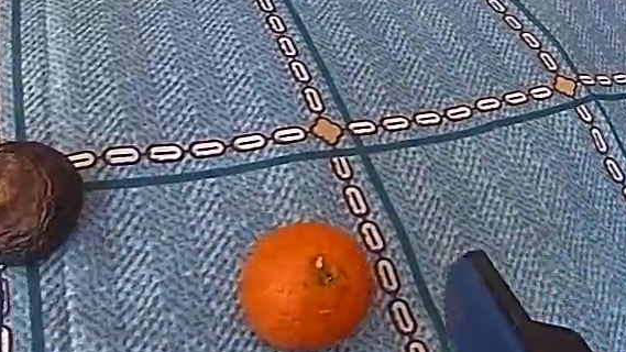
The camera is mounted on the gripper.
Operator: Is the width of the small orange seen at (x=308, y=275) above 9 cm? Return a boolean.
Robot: False
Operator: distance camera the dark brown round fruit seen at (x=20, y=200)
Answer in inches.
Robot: 7.7 in
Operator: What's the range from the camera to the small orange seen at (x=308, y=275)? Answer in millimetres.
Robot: 182 mm
